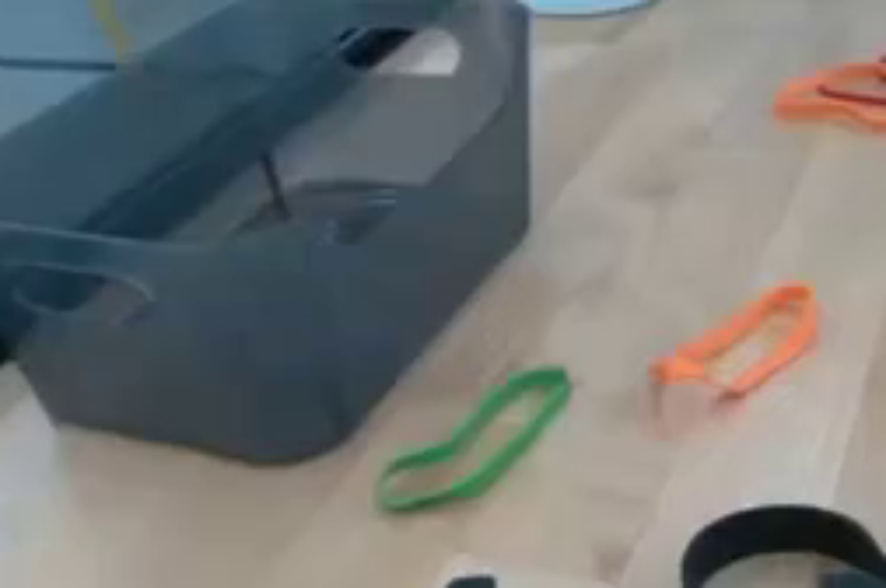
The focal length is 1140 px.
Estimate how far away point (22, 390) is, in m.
0.399
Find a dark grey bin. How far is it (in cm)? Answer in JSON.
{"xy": [211, 323], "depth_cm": 31.6}
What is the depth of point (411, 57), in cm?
46.2
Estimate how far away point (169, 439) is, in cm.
35.9
